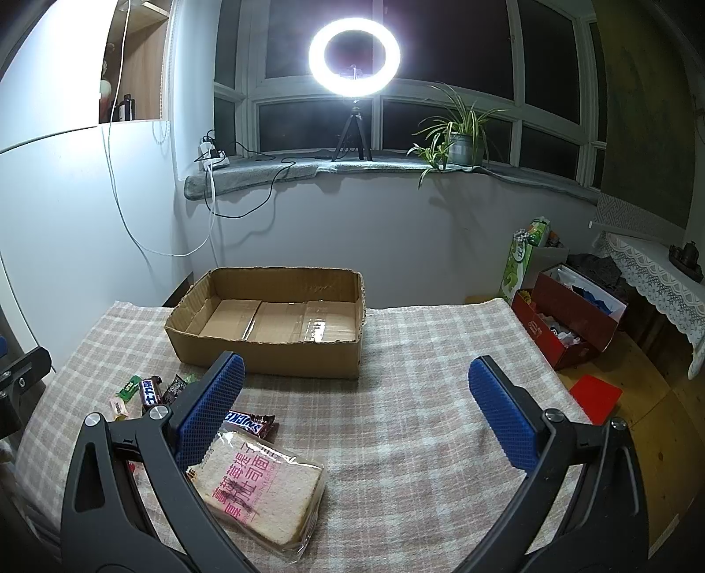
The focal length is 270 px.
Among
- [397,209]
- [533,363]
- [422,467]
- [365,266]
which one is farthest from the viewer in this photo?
[365,266]

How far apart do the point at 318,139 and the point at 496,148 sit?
1.09m

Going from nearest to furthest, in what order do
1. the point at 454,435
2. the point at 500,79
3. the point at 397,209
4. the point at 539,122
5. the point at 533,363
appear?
the point at 454,435 → the point at 533,363 → the point at 397,209 → the point at 500,79 → the point at 539,122

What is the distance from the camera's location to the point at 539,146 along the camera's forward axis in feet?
4.42

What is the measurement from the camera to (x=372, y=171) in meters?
0.72

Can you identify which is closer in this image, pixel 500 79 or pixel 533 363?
pixel 533 363

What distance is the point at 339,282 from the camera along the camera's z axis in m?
0.43

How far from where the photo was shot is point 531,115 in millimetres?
1234

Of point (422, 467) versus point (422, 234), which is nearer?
point (422, 467)

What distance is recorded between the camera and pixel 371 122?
4.341ft

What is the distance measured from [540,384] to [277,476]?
13.07 inches

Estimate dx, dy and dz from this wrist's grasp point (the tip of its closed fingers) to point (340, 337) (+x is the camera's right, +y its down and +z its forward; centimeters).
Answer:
(-2.0, 4.5, 24.2)

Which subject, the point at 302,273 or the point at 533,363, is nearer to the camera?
the point at 533,363

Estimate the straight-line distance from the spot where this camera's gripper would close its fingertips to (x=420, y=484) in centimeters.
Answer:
17.5

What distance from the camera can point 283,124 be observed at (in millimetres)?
1312

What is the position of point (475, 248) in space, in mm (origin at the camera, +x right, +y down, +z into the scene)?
(406, -102, 843)

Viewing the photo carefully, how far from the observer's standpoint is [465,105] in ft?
4.09

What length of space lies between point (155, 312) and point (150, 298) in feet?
0.85

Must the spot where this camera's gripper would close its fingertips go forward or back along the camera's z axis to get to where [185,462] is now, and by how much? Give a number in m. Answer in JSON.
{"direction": "back", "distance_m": 0.076}

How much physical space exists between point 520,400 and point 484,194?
0.83m

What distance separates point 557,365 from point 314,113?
157.0 cm

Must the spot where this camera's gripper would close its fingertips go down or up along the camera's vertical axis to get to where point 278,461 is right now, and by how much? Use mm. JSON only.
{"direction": "down", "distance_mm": 111}

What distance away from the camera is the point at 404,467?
21.0 centimetres

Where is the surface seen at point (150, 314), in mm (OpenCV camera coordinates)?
(-380, 67, 399)

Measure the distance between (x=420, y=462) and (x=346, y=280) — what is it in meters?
0.29

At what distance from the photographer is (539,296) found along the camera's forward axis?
690 mm

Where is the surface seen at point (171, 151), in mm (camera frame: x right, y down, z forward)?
(-563, -391, 630)
